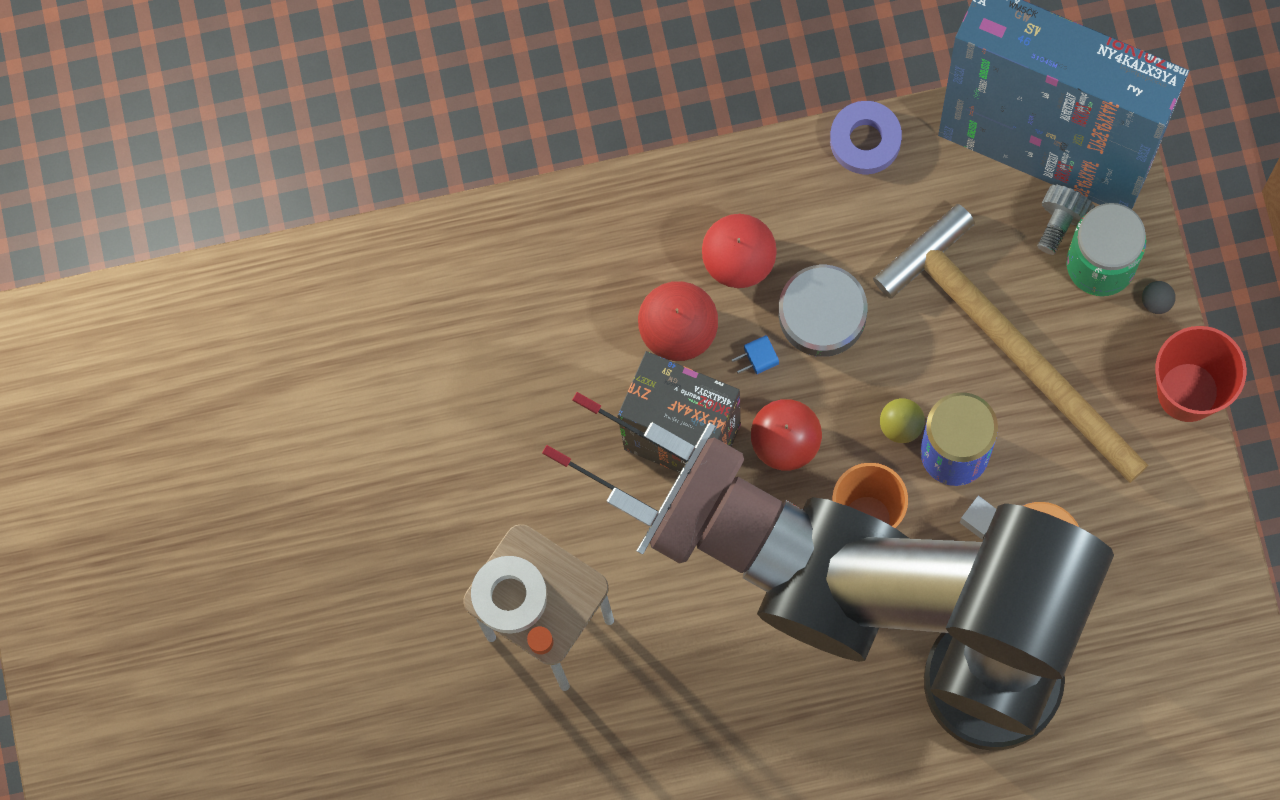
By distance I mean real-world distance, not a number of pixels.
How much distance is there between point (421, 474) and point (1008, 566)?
0.784 m

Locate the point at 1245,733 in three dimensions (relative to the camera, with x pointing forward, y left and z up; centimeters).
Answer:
(310.7, -56.7, -31.3)

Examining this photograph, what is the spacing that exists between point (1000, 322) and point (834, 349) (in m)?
0.161

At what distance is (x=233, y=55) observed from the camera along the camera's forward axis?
4061 millimetres

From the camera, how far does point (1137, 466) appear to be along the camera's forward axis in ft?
10.302

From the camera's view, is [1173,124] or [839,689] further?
[1173,124]

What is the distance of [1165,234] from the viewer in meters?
3.214

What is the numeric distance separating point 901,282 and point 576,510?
38.2 centimetres

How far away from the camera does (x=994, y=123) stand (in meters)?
3.131

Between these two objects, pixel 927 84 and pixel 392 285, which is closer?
pixel 392 285

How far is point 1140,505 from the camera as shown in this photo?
3157 millimetres

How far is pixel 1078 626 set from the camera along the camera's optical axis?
2596 mm

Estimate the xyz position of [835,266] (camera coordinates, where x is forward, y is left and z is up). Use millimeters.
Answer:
(3187, -188, 128)

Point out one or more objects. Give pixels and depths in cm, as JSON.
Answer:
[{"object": "block", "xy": [978, 517], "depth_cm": 313.3}, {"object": "can", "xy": [822, 310], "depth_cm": 317.4}]

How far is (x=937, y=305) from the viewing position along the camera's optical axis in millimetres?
3207

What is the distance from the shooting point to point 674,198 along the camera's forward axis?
324.0cm

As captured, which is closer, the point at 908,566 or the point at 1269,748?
the point at 908,566

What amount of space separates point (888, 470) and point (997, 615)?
507mm
